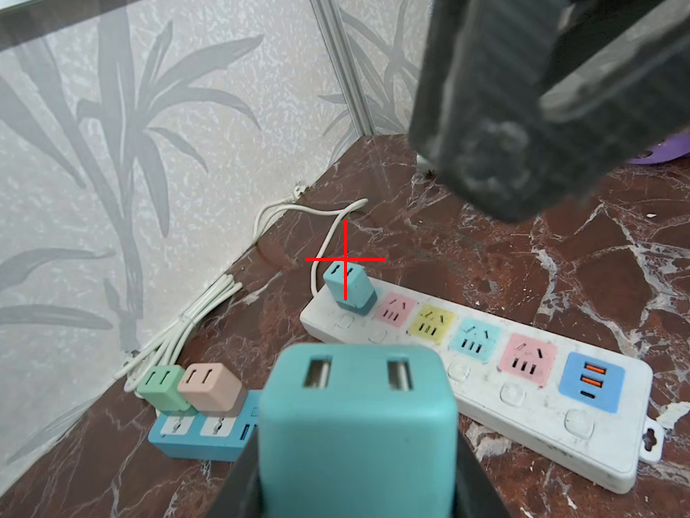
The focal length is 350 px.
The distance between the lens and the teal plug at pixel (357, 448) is seven centimetres.
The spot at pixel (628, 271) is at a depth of thirty-one centimetres.
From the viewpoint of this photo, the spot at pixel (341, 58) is seventy-two centimetres away.
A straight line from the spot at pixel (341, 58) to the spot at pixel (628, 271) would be sixty-four centimetres long.
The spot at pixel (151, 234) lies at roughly fifty-four centimetres from the camera.
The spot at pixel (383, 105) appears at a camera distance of seventy-six centimetres.
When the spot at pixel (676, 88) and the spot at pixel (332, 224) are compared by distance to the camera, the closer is the spot at pixel (676, 88).
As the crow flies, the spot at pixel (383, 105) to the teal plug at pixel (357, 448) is seventy-eight centimetres.
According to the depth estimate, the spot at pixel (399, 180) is fifty-eight centimetres from the camera.
